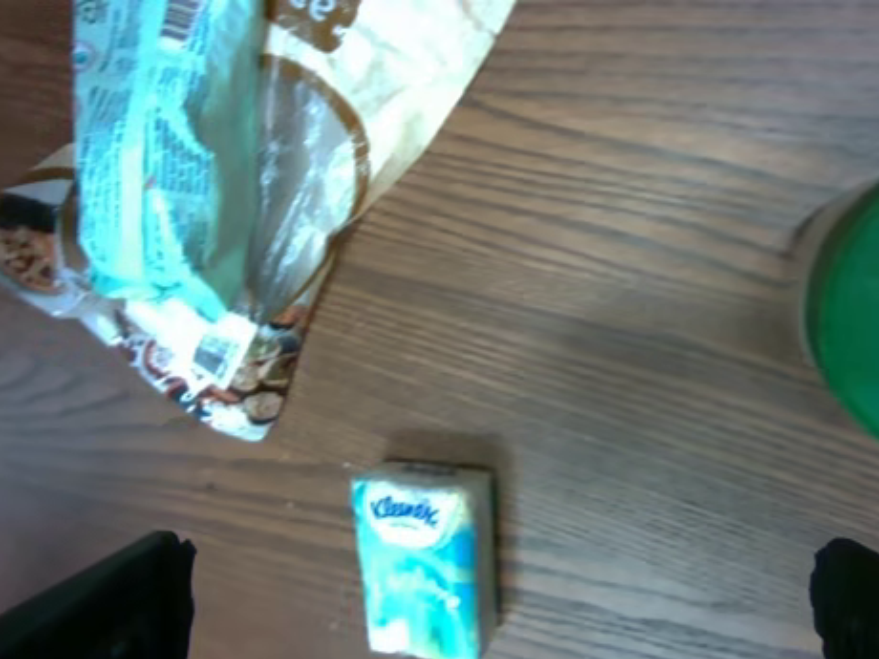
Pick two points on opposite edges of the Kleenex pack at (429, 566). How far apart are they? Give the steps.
Physical size ≈ 5.2 cm
Opposite edges: (362, 570), (493, 563)
Apparent size = sqrt((493 - 362)^2 + (570 - 563)^2) = 131 px
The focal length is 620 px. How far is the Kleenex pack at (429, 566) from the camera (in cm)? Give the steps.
Depth = focal length * physical size / apparent size = 620 * 5.2 / 131 = 24.6 cm
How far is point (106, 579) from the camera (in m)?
0.076
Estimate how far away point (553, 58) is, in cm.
21.7
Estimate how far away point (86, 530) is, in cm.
34.0
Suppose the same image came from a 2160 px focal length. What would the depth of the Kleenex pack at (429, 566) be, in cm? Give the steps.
Depth = focal length * physical size / apparent size = 2160 * 5.2 / 131 = 85.7 cm
